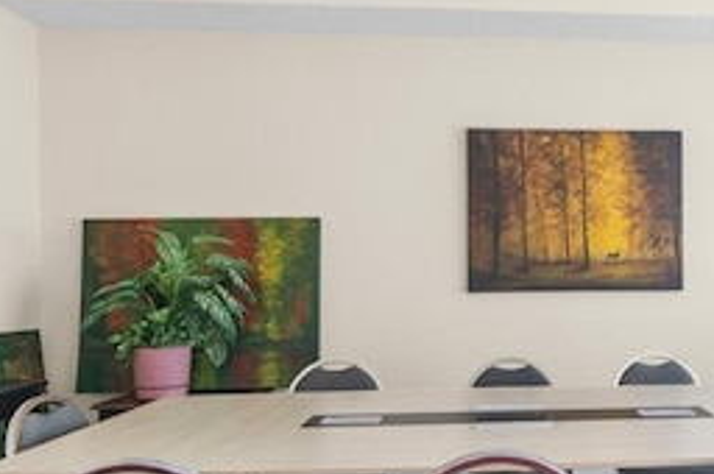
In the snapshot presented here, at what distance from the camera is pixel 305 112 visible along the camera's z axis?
201 inches

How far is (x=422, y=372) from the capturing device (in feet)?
16.2

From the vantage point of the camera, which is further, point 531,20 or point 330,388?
point 531,20

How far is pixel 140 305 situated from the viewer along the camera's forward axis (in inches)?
198

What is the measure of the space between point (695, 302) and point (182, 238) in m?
3.21

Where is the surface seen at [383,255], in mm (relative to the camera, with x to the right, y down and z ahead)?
(200, 116, 5029)

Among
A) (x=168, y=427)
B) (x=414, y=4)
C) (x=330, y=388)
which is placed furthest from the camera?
(x=414, y=4)

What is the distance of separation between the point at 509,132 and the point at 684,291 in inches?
60.0

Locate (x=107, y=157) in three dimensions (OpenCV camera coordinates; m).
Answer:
(-1.42, -0.47, 5.30)

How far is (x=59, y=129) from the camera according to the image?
5354mm

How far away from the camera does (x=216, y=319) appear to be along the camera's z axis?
183 inches

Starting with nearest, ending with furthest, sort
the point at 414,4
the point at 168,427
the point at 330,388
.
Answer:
the point at 168,427, the point at 330,388, the point at 414,4

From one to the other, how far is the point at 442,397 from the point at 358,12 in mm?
2447

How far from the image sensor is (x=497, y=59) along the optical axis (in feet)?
16.2

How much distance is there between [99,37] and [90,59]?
0.14 meters

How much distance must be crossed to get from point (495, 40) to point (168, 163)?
2134 mm

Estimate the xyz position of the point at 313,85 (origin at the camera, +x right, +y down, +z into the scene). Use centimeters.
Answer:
(-21, -93, 512)

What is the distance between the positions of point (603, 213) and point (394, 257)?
1.35m

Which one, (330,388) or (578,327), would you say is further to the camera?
(578,327)

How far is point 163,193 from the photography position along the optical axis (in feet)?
17.2

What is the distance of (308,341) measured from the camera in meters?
5.03

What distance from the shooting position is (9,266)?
5.07 m
